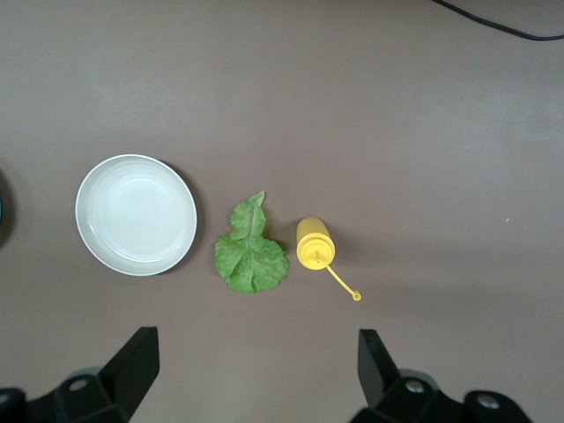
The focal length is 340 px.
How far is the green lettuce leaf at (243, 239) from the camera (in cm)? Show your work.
Physical span ≈ 13.9 cm
Edges: (233, 211), (261, 289)
Span in pixels = √((261 − 233)² + (289 − 211)²) = 83 px
Distance = focal length × physical span / span in pixels = 340 × 13.9 / 83 = 56.9 cm
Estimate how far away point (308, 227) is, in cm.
47.4
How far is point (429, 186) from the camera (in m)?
0.544
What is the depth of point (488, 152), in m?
0.532
